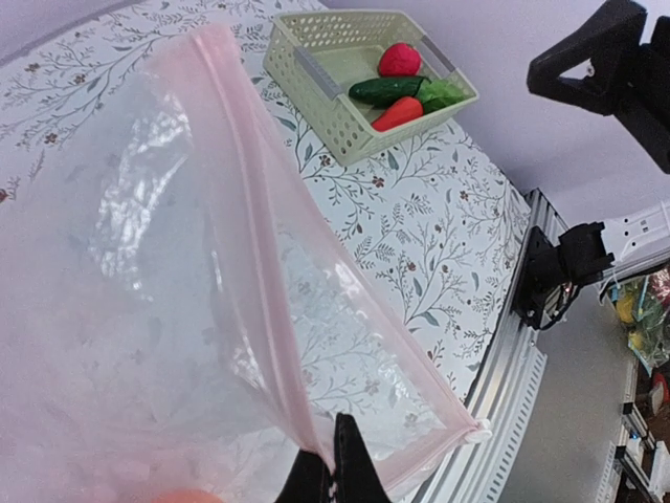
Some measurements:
the spot at (558, 77) vs the spot at (529, 379), which is further away
Return JSON.
Answer:
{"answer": "spot at (529, 379)"}
the spot at (455, 348) vs the spot at (176, 171), which is further away
Return JSON.
Answer:
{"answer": "spot at (455, 348)"}
the spot at (327, 278) vs the spot at (629, 335), which is further away
Return JSON.
Answer:
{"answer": "spot at (629, 335)"}
Less than 500 mm from the camera: is that where the spot at (54, 383) is? Return JSON.
Answer:
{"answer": true}
Measure how far the spot at (176, 171) and the spot at (455, 348) are from each other. (Unit: millimeters) Return JSON.
Answer:
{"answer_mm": 378}
